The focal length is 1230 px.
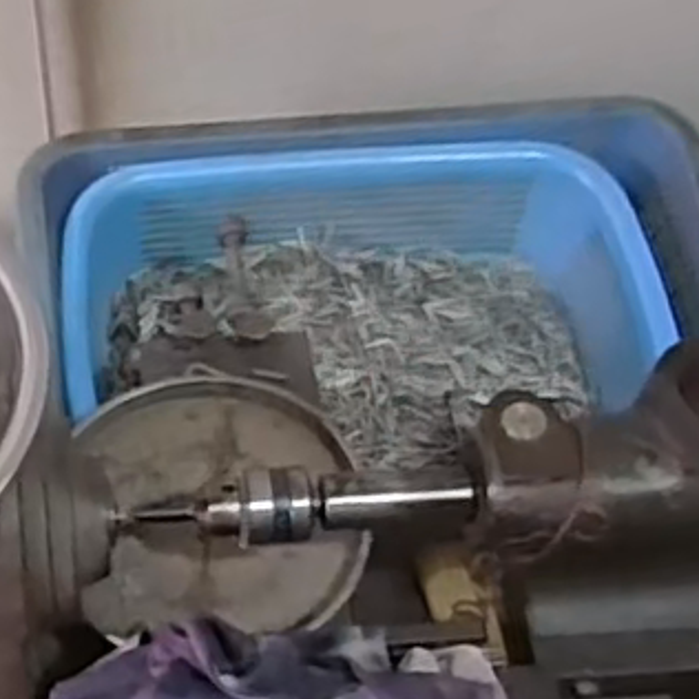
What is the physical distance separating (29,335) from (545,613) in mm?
288

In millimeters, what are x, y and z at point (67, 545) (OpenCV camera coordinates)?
(-107, 74, 455)

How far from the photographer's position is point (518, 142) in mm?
802

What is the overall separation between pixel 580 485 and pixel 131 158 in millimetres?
380

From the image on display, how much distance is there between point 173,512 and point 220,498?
21 millimetres

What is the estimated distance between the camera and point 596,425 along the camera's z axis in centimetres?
53.0

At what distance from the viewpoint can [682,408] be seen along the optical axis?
1.745 feet

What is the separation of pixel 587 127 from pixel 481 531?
1.309 ft

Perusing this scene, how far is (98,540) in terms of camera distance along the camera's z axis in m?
0.47

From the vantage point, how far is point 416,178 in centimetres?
80.7

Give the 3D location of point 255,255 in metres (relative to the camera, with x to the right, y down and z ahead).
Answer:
(-0.062, -0.060, 0.815)

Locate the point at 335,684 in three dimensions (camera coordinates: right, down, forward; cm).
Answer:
(-0.5, 12.4, 44.9)

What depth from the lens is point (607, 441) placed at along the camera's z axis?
1.715 feet

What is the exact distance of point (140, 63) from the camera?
2.802 feet

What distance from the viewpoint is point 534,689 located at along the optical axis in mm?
486

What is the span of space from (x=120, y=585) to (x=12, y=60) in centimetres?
46.3

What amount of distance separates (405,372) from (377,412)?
0.117 feet

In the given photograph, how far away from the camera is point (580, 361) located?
815mm
